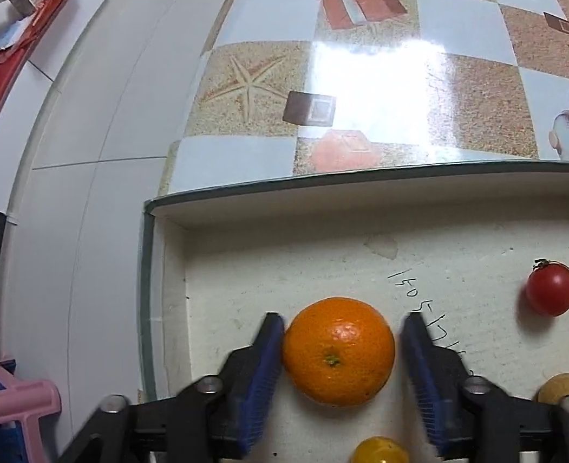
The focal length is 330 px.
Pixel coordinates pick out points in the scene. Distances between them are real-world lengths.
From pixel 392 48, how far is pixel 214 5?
1.171 m

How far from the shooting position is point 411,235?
13.1 centimetres

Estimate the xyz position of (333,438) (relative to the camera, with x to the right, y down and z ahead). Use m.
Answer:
(0.017, 0.084, 0.117)

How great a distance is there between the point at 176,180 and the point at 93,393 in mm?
922

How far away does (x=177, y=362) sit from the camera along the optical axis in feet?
0.424

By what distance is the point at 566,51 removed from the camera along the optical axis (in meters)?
0.141

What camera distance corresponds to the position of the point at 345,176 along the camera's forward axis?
0.365 ft

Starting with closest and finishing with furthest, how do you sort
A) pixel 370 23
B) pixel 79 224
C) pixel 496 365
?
pixel 496 365, pixel 370 23, pixel 79 224

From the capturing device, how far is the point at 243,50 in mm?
178

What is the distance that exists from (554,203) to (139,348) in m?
0.190

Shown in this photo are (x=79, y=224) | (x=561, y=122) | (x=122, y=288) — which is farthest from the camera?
(x=79, y=224)

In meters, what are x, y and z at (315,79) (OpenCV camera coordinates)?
(0.014, -0.080, 0.165)

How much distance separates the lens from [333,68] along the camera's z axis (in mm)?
165

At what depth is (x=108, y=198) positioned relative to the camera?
2.922 feet

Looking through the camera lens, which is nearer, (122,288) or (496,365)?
(496,365)

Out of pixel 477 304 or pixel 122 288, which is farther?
pixel 122 288

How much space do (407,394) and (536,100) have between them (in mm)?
172

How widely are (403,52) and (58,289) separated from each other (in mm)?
1092

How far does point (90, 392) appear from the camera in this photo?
30.24 inches

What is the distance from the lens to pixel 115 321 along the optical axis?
79.3 centimetres

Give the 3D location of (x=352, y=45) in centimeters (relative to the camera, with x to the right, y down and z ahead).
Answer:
(3.5, -10.7, 16.8)

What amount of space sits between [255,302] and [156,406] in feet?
0.222
